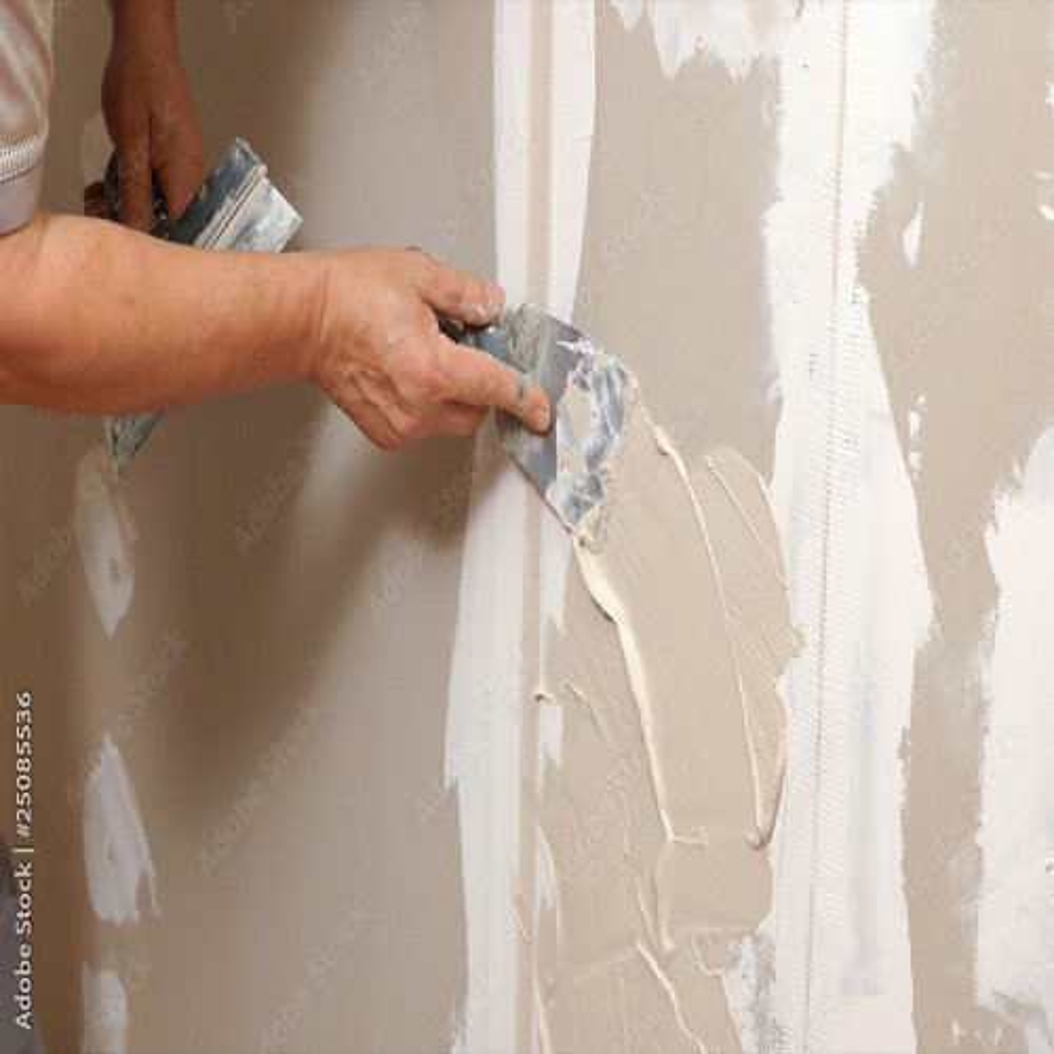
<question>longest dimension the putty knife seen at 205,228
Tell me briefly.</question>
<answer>Measured end to end, the putty knife seen at 205,228 is approximately 0.23 m.</answer>
